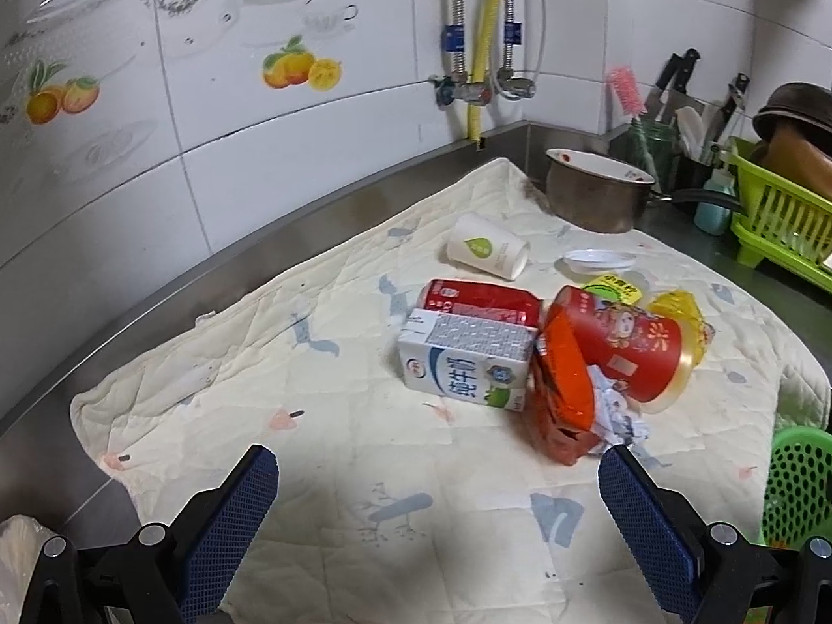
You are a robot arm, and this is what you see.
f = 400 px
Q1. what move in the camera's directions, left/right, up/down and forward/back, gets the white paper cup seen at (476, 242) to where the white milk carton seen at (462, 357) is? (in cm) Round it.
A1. left 3, down 13 and back 15

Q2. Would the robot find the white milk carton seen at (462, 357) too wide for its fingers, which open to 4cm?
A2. Yes

